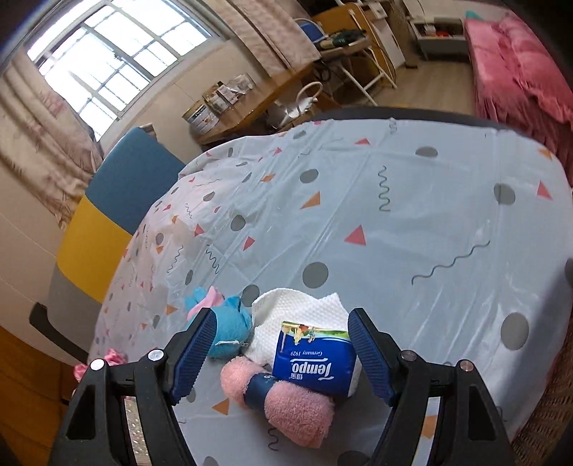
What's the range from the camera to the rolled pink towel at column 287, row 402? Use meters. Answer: Approximately 0.142 m.
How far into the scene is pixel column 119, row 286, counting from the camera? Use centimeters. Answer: Approximately 62.4 cm.
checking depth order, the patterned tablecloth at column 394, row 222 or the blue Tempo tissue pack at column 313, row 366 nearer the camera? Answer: The blue Tempo tissue pack.
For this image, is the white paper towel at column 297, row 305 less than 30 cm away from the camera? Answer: Yes.
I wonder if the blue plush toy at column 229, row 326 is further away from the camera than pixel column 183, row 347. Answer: Yes.
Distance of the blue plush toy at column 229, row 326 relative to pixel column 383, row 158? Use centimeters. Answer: Approximately 28.3 cm.
